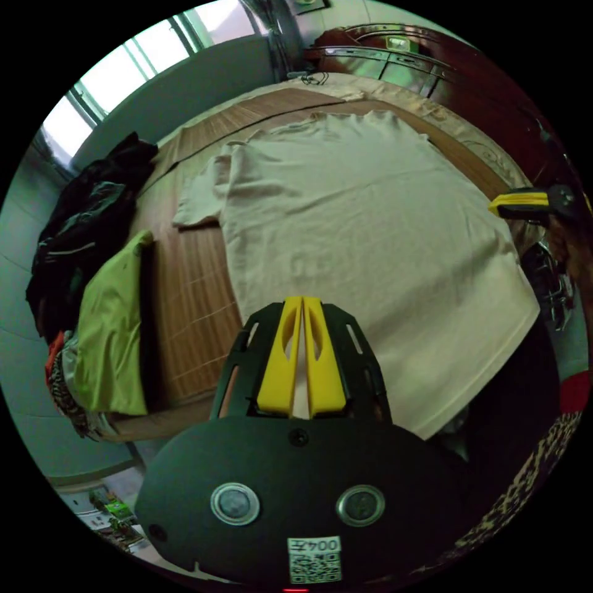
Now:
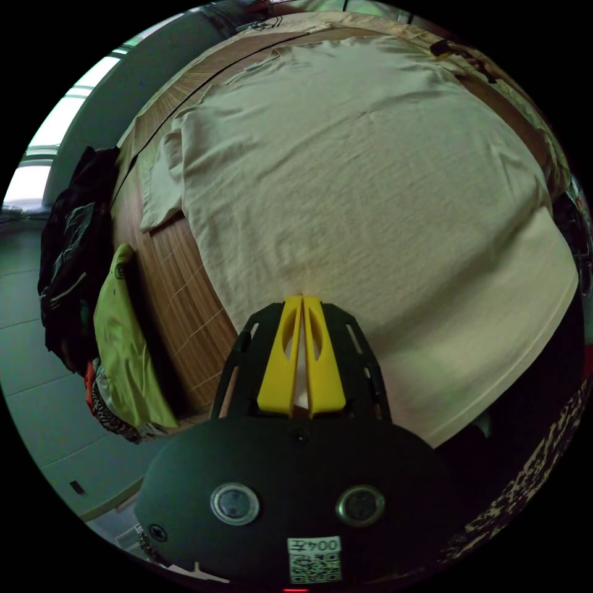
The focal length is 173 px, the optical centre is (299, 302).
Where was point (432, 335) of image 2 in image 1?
[406, 342]
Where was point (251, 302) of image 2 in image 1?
[262, 299]
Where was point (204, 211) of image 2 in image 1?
[238, 225]
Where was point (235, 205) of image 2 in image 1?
[265, 227]
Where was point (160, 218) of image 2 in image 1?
[195, 221]
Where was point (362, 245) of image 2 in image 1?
[355, 270]
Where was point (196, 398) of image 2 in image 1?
[174, 389]
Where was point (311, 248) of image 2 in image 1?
[318, 266]
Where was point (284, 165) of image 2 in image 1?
[308, 209]
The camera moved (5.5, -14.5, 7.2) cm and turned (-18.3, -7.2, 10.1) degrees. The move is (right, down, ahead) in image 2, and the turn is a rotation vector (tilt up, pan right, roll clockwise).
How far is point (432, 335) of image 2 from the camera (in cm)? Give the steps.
In image 1: (406, 342)
Lens distortion: too large to triangulate
Depth by eye ≈ 30.1 cm
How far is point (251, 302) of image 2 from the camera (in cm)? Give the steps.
In image 1: (262, 299)
Lens distortion: small
Without the rotation = (262, 299) rotated by (18.3, 7.2, -10.1) degrees = (278, 247)
Shift in y = 247 - 302 = -55 px
Pixels from centre = 247 - 302 = -55 px
Depth = (focal length * move down - pixels from centre * move ahead) / shift = (173 * (-14.5) - (-55) * 7.2) / (-55) = (-2508.5 - (-396)) / (-55) = -2112.5 / (-55) = 38.4 cm
